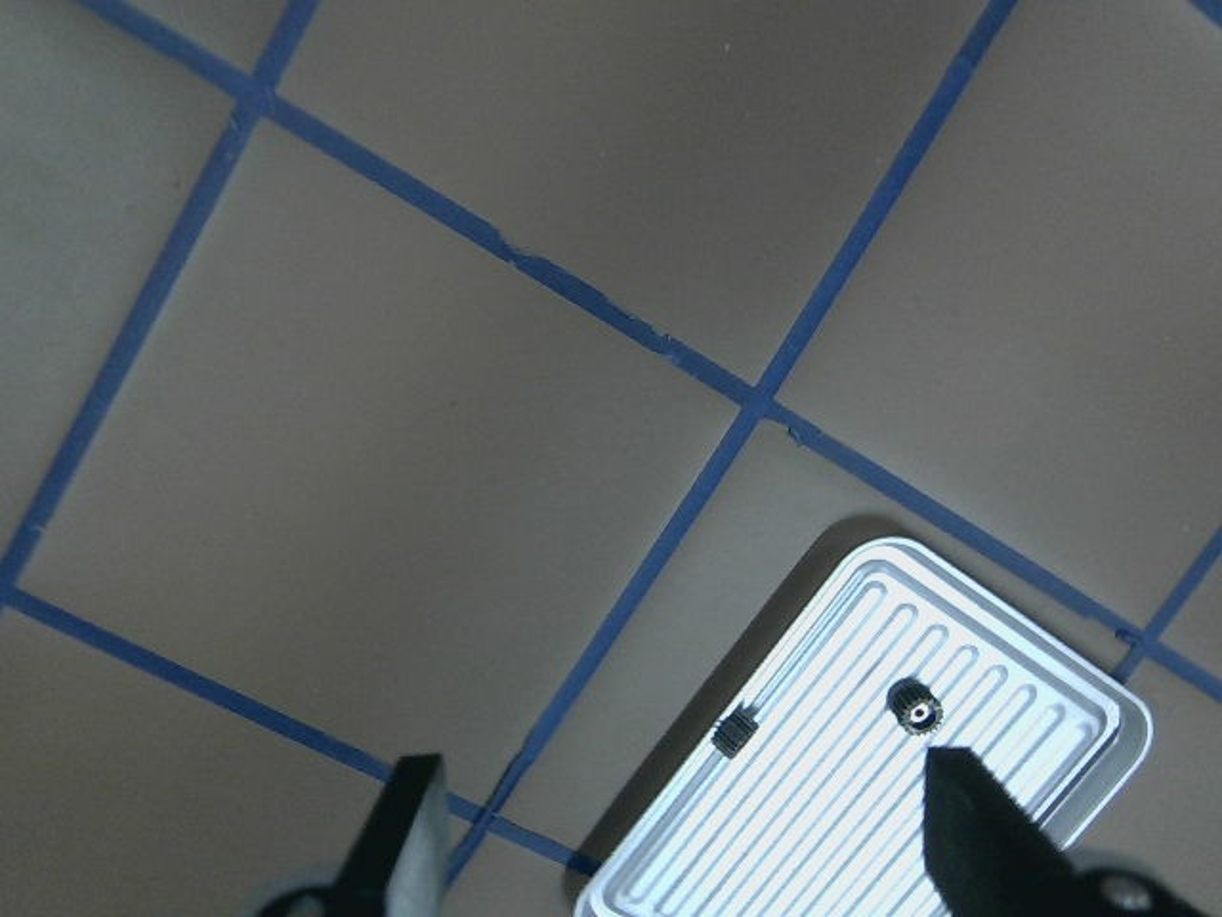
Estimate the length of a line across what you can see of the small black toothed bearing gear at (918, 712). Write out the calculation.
Actual size ≈ 2.9 cm
Edges: (899, 683), (931, 730)
Apparent size = √((931 − 899)² + (730 − 683)²) = 57 px
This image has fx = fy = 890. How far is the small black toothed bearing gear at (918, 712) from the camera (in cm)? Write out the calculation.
Distance from the camera = focal length × actual size ÷ apparent size = 890 × 2.9 ÷ 57 = 45.3 cm
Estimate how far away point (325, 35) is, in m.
0.344
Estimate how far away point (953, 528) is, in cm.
41.4
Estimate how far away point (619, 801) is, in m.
0.441
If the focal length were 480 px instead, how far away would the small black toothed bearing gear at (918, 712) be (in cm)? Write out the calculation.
Distance from the camera = focal length × actual size ÷ apparent size = 480 × 2.9 ÷ 57 = 24.4 cm
